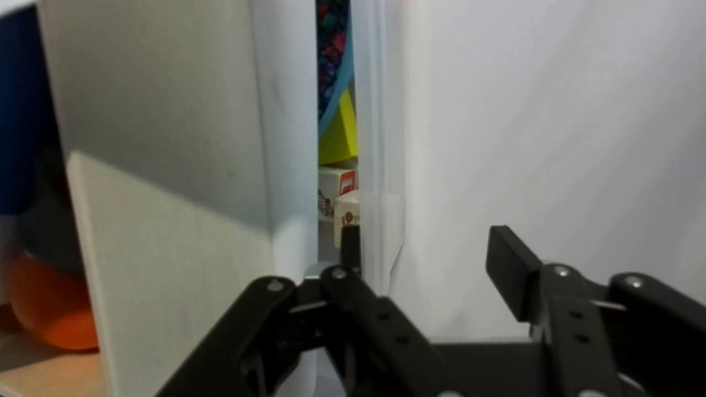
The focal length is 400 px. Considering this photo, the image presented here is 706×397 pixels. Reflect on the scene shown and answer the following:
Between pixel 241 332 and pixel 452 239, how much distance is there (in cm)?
17.0

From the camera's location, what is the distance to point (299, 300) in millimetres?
118

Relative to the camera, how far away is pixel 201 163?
0.115 m

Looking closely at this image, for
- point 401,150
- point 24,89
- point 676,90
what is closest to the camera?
point 24,89

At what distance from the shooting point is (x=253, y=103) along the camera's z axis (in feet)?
0.431

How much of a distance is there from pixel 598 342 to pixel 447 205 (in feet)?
0.510

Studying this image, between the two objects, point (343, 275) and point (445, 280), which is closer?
point (343, 275)

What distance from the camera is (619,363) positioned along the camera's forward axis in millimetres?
116

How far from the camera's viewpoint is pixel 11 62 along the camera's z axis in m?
0.109

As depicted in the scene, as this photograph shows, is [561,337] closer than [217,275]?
Yes

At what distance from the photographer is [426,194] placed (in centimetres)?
24.4

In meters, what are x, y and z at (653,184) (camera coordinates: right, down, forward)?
(0.143, -0.007, 0.194)

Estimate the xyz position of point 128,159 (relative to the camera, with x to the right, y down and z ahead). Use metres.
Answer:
(-0.055, -0.010, 0.097)

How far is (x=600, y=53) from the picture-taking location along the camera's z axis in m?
0.193

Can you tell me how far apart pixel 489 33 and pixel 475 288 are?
0.471 ft

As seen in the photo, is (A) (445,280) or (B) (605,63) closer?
(B) (605,63)

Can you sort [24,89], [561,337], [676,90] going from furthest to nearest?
[676,90] > [24,89] > [561,337]

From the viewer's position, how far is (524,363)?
89 millimetres

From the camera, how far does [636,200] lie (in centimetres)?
19.9

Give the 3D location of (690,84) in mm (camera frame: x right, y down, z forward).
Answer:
(149, -52, 181)

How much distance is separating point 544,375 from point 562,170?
0.494ft

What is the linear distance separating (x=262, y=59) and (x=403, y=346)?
0.099 m
